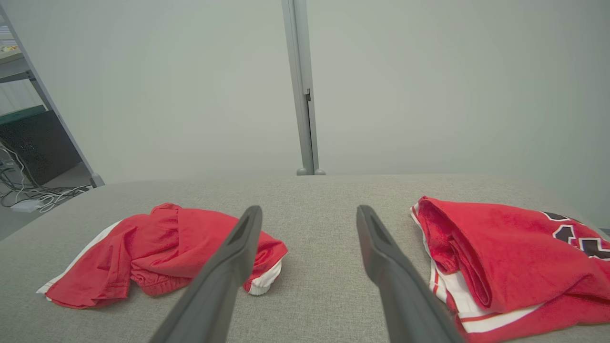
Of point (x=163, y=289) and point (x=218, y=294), point (x=163, y=289) is lower.
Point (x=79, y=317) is 0.0 centimeters above the tabletop.
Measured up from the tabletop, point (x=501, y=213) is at 3.2 centimeters.
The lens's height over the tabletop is 22.9 centimeters.
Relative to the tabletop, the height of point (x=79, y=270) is 1.8 centimeters.
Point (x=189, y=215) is 7.0 centimeters above the tabletop.
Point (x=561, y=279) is 1.7 centimeters above the tabletop.
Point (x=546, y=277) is 1.7 centimeters above the tabletop.
